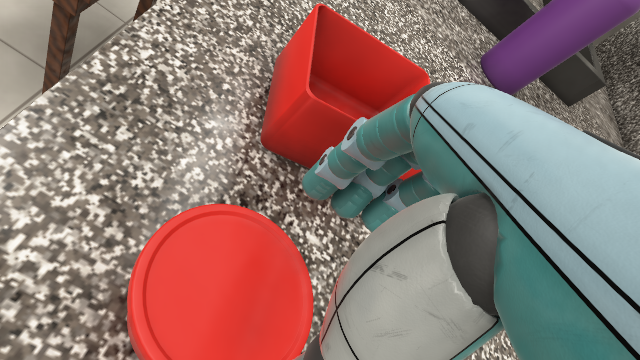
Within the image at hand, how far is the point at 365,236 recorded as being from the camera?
38.4cm

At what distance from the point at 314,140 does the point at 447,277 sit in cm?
26.8

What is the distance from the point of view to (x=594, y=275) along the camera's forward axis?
0.198ft

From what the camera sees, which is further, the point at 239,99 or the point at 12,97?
the point at 12,97

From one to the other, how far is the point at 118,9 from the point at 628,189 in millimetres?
1712

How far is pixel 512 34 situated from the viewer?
2.247 ft

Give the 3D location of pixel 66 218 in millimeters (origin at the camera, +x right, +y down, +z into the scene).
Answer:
(-153, 23, 250)

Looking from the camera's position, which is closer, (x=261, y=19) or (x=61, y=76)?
(x=261, y=19)

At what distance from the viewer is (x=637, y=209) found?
6.3cm

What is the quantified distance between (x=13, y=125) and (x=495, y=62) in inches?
26.69

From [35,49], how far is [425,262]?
1497mm

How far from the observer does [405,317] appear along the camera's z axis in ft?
0.29

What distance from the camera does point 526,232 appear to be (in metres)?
0.07

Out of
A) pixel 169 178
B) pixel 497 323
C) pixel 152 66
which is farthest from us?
pixel 152 66

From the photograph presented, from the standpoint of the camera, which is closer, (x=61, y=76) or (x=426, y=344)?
(x=426, y=344)

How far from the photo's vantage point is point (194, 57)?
365mm

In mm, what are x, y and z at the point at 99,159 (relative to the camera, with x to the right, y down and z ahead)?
(-148, -14, 277)

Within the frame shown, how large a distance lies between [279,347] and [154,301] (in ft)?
0.24

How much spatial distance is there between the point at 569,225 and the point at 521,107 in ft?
0.15

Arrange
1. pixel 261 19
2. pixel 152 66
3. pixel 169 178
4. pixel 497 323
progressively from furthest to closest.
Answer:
pixel 261 19 → pixel 152 66 → pixel 169 178 → pixel 497 323

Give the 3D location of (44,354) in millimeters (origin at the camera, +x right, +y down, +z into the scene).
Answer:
(-144, 91, 216)

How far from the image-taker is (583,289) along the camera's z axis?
6.1 centimetres

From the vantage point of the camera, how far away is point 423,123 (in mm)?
122
